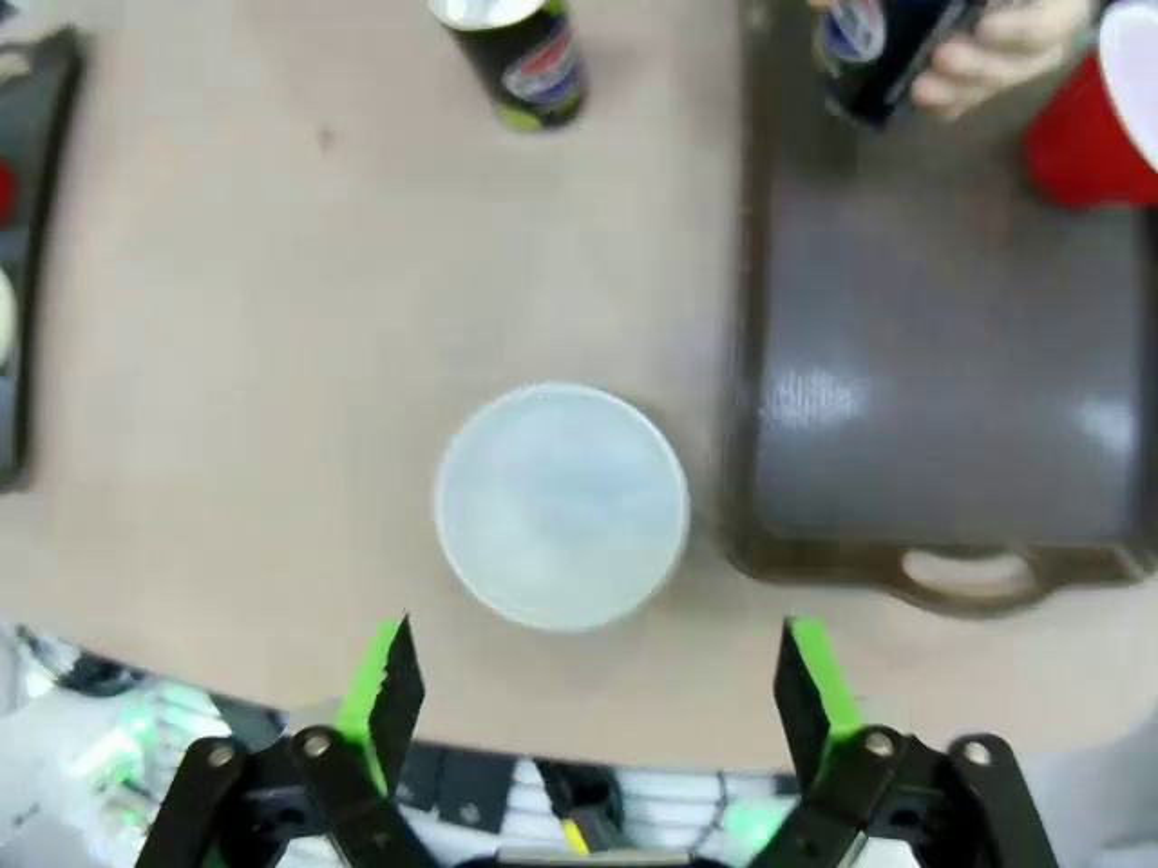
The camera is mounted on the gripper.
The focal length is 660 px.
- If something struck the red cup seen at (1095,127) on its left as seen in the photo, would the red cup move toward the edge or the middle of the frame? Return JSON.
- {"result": "the edge"}
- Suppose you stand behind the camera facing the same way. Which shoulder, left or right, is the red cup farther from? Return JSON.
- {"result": "left"}
